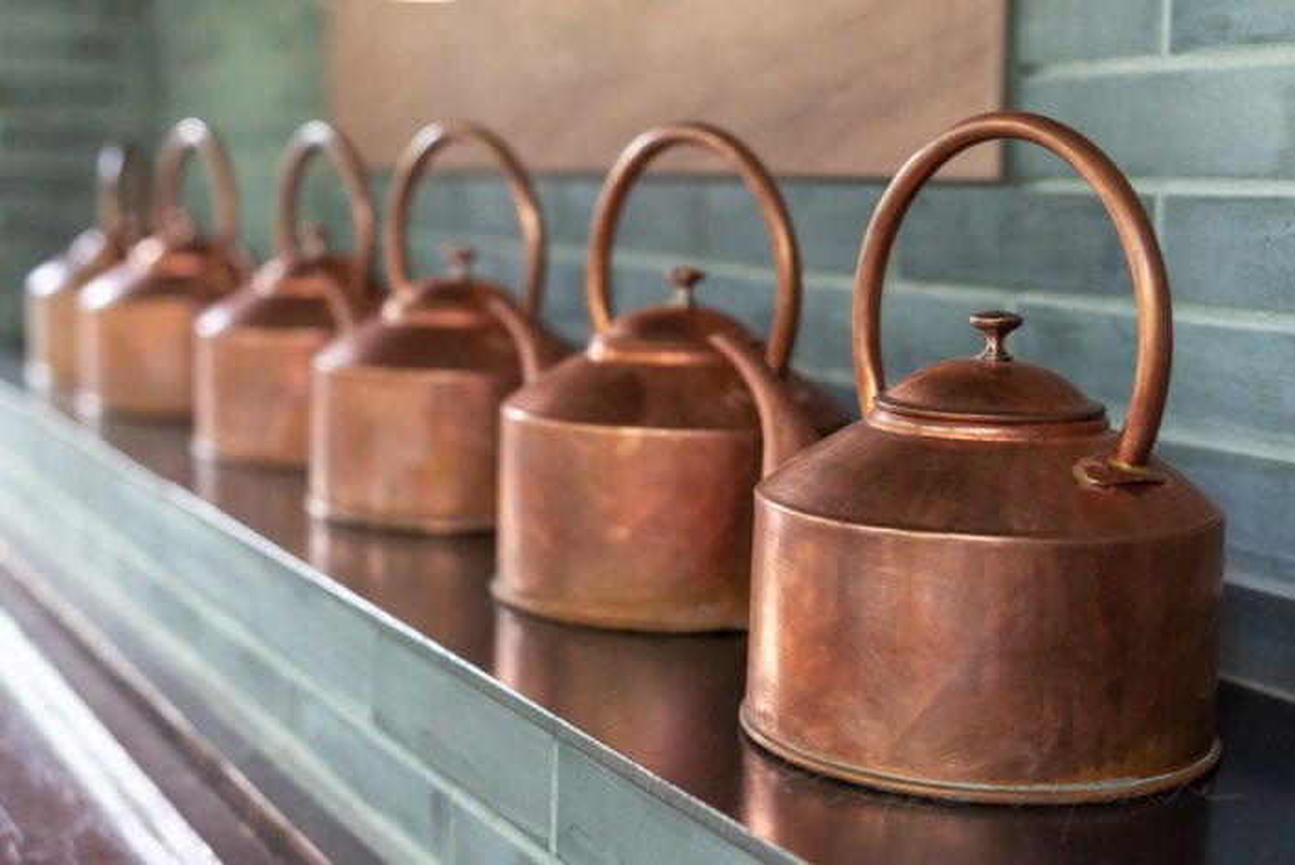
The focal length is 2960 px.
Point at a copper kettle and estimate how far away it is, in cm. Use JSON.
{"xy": [989, 561], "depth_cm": 121.0}
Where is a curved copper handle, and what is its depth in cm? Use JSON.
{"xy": [1123, 223], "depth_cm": 123.4}
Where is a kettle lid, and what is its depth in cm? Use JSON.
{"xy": [990, 386], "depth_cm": 126.3}
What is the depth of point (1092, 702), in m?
1.222
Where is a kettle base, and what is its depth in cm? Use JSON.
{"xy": [985, 788], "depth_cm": 122.8}
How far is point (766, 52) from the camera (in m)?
1.796
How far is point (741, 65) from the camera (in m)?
1.827
